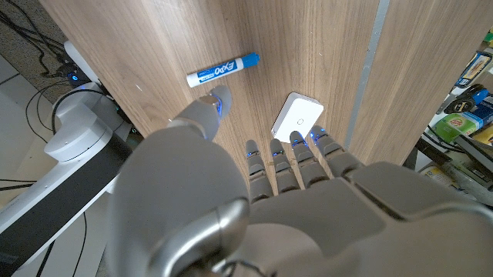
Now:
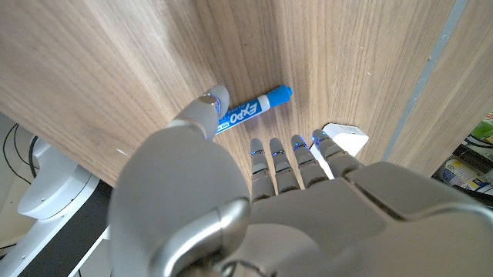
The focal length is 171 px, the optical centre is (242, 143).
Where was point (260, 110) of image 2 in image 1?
[236, 68]
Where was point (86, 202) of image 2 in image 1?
[99, 153]
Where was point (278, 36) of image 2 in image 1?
[249, 16]
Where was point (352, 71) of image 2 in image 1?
[306, 50]
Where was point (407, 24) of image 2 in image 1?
[344, 19]
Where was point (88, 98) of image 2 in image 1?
[124, 41]
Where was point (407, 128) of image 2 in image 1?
[363, 110]
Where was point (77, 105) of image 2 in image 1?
[116, 46]
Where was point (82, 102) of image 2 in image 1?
[119, 44]
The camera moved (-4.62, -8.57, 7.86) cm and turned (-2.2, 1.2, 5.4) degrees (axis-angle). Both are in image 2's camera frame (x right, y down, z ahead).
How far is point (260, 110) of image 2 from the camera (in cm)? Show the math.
Match in image 1: (236, 68)
Lens distortion: small, but non-square pixels can throw off triangulation
Depth ~ 19.1 cm
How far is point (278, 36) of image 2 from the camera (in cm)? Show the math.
Match in image 1: (249, 16)
Lens distortion: small, but non-square pixels can throw off triangulation
Depth ~ 16.3 cm
